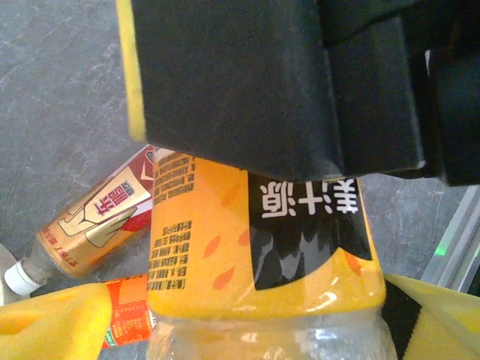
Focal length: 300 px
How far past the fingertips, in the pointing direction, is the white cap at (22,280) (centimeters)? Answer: 12.3 centimeters
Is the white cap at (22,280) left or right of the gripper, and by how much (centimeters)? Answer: left 19.3 centimeters
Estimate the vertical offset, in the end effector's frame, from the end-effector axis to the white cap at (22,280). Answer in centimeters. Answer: down 12.1 centimeters
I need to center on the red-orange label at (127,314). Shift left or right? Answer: left
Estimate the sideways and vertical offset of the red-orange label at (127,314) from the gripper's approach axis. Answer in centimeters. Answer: left 9.5 centimeters and down 13.7 centimeters
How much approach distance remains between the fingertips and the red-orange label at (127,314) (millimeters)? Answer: 102 millimeters
